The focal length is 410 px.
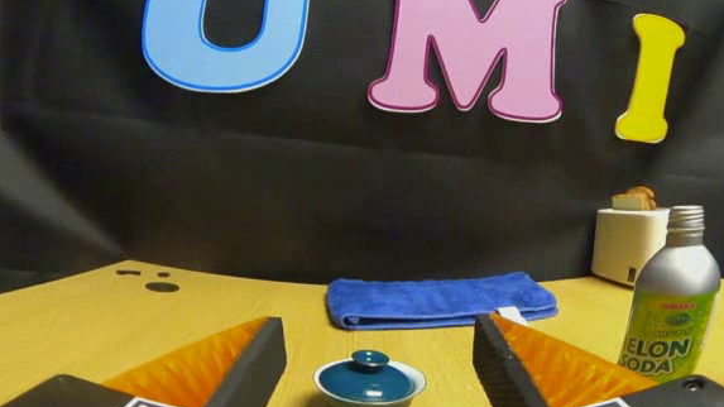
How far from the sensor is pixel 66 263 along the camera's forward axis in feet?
2.06

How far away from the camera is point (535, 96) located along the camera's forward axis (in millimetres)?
672

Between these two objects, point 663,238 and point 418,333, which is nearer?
point 418,333

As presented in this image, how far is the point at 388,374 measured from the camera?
259 millimetres

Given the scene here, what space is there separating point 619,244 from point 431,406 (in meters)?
0.57

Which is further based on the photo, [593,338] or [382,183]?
[382,183]

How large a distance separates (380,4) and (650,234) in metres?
0.66

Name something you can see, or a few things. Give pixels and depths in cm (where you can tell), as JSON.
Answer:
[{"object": "folded blue towel", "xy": [440, 301], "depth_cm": 55.0}, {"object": "small teal teacup", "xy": [368, 389], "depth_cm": 24.2}, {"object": "silver bottle", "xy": [669, 298]}]

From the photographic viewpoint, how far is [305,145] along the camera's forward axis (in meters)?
0.67

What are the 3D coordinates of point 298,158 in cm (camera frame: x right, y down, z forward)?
(-10.5, -8.2, 67.0)

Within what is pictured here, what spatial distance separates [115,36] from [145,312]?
1.704 ft

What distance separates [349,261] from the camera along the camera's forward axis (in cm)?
72.3

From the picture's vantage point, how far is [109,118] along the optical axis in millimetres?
605

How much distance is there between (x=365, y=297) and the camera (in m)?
0.57

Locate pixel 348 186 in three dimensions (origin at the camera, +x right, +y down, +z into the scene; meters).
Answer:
(-0.024, -0.032, 0.688)

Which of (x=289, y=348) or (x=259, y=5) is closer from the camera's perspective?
(x=289, y=348)

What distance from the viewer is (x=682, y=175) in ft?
2.35

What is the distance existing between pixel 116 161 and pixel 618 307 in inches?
34.28
